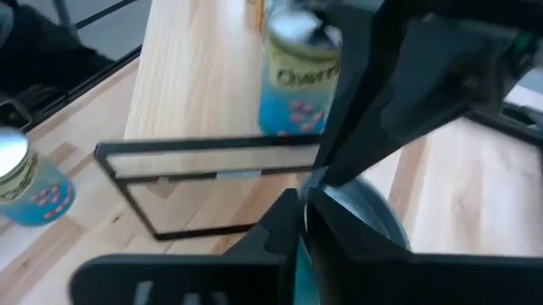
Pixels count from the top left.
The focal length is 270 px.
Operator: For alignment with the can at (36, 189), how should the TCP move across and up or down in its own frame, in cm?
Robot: 26.5 centimeters to the left, then 8.0 centimeters down
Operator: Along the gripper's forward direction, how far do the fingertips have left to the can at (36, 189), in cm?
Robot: 15.7 centimeters
